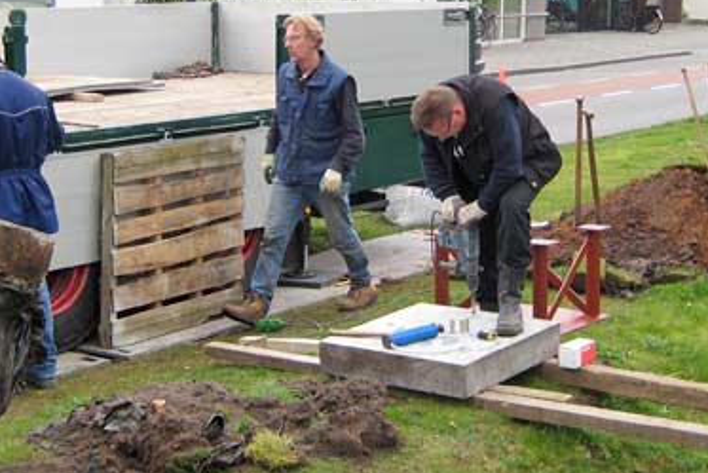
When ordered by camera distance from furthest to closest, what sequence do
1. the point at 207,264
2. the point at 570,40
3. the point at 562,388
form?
the point at 570,40, the point at 207,264, the point at 562,388

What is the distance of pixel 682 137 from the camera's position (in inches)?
787

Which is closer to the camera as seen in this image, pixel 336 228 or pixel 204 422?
pixel 204 422

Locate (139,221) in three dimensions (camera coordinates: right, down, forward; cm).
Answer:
(-129, -9, 958)

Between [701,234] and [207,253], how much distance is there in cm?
391

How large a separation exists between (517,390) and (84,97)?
13.6 ft

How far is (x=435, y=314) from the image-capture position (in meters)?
8.81

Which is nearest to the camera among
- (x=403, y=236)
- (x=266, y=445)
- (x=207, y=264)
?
(x=266, y=445)

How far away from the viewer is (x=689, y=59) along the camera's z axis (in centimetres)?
3854

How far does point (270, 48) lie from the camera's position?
1351 centimetres

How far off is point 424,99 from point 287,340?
1.77 metres

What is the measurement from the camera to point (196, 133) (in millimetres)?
10260

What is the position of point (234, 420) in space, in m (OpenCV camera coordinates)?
(-0.56, 0.87, 7.55)

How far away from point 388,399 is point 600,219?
4.90 m

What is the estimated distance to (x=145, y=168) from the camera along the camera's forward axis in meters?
9.54

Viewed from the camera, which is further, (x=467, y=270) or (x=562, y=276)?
(x=562, y=276)

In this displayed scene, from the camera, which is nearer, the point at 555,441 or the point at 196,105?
the point at 555,441

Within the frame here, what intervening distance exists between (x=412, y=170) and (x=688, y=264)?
88.4 inches

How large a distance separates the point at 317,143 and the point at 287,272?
185 centimetres

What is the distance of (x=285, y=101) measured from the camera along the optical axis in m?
10.1

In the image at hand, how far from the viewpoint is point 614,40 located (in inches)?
1738

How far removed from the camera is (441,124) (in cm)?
818

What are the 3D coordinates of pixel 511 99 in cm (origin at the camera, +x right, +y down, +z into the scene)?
(85, -73, 859)
